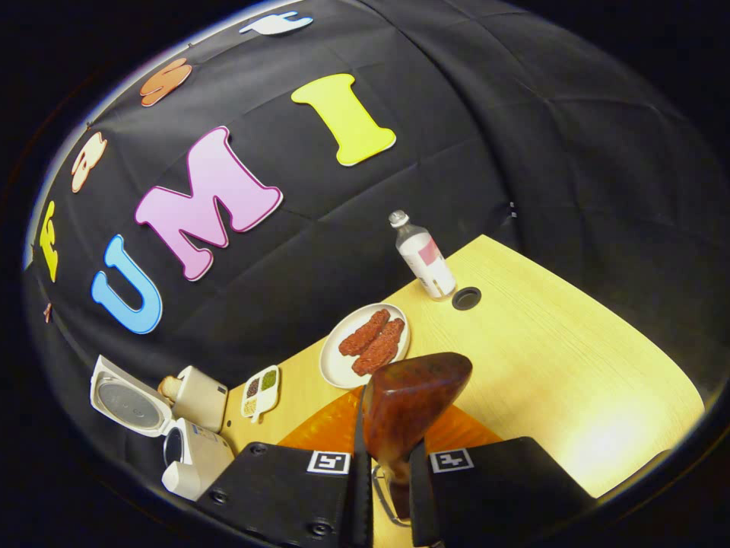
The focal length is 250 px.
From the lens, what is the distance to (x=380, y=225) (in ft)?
1.995

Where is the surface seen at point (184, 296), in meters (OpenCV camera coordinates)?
(-0.515, 0.067, 0.547)

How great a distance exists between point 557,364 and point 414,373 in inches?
10.40

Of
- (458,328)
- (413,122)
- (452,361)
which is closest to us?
(452,361)

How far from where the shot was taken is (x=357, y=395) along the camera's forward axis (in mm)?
123

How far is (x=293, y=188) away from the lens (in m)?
0.526

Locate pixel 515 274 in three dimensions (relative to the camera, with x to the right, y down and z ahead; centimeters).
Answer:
(25.4, -0.1, 35.6)

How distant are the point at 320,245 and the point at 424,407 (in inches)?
22.10

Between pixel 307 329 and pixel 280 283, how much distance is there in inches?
6.80

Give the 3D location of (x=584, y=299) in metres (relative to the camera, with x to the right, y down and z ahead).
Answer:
(0.299, 0.038, 0.231)

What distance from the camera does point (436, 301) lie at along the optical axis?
1.419ft

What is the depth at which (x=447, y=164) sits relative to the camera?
0.581 meters

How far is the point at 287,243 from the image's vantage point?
57.1 centimetres

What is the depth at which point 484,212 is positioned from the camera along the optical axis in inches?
26.11

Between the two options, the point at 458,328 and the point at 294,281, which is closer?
the point at 458,328

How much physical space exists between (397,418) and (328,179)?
574 mm

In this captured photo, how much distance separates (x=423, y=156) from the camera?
0.560m

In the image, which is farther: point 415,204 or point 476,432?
point 415,204

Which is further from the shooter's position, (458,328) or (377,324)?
(377,324)

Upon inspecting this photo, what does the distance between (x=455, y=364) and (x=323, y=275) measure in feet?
1.886

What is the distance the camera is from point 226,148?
0.442 meters

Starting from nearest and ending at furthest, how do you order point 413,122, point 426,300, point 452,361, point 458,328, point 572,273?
point 452,361 → point 458,328 → point 426,300 → point 413,122 → point 572,273

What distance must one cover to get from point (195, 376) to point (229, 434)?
0.224 metres
